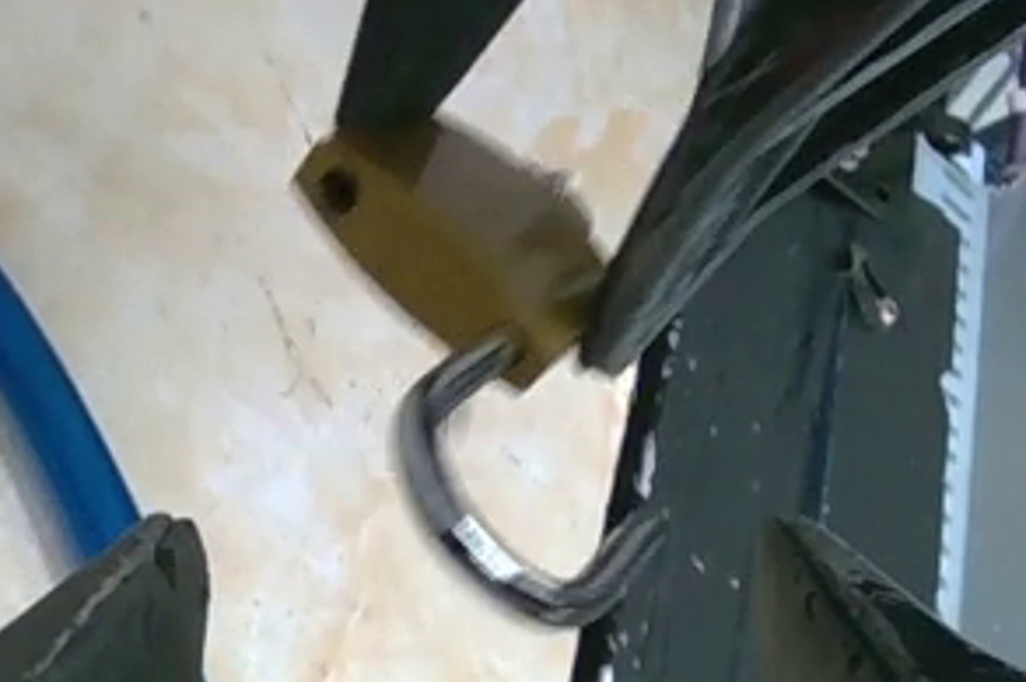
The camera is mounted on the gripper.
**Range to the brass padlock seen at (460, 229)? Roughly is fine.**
17 centimetres

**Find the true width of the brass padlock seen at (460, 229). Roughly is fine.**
3 centimetres

